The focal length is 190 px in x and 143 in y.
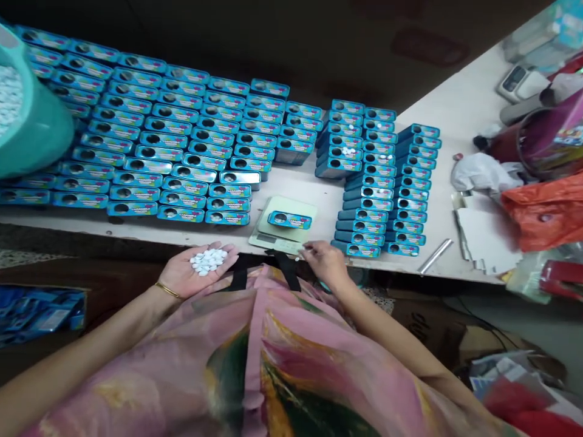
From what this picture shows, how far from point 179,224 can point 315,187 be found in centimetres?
37.1

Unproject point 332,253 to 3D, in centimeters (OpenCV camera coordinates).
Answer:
(7.5, 8.6, 35.2)

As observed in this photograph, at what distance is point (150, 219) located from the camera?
0.464m

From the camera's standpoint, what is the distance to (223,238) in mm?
478

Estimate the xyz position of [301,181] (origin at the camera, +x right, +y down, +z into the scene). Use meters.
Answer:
(0.026, -0.134, 0.518)

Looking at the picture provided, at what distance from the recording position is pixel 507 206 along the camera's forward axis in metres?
0.559

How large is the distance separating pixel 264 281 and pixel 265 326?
12.9 centimetres

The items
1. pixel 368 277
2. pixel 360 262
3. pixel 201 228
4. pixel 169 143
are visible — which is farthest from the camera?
pixel 368 277

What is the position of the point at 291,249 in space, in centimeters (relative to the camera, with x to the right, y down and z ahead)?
(0.0, 10.6, 49.6)

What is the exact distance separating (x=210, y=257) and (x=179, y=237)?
200 millimetres

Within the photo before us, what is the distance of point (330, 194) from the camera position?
0.531 m

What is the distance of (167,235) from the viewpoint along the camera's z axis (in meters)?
0.468

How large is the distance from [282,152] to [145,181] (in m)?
0.300

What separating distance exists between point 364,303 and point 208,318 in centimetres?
24.5

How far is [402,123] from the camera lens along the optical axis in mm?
949

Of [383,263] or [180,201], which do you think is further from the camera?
[383,263]

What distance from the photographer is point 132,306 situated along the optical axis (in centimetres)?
25.8

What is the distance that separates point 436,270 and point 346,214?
0.387 metres

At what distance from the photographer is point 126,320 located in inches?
9.54

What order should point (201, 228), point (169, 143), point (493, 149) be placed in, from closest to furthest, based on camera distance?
1. point (169, 143)
2. point (201, 228)
3. point (493, 149)

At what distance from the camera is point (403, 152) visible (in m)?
0.468

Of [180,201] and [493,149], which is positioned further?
[493,149]
